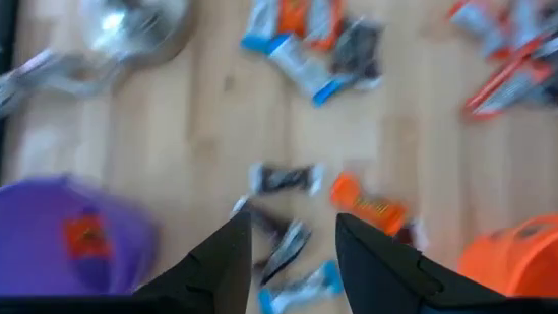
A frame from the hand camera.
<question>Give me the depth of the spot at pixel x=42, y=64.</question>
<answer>around 36.2 centimeters</answer>
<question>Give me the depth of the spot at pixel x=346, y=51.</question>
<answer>around 36.8 centimeters</answer>
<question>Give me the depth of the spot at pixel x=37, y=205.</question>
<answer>around 30.9 centimeters</answer>
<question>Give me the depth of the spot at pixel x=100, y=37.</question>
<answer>around 36.6 centimeters</answer>
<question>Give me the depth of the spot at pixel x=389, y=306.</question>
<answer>around 7.0 centimeters</answer>
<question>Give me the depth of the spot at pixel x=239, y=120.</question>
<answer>around 38.1 centimeters</answer>
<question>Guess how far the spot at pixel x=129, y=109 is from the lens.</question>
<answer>around 39.0 centimeters</answer>
